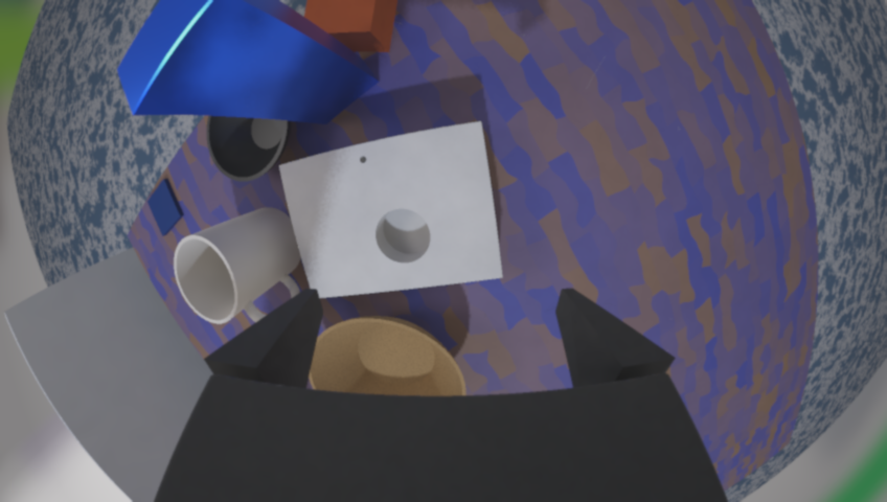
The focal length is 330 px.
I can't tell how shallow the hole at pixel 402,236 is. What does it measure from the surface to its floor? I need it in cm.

2.4 centimeters

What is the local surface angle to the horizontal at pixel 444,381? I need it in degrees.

58°

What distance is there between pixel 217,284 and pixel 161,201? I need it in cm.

18.8 centimeters

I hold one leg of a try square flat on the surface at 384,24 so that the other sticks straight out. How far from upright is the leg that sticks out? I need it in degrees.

90°

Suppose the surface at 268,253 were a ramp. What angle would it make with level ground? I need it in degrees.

90°

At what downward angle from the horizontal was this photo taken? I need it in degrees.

72°

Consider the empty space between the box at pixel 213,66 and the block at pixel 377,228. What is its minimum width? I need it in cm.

3.1 centimeters

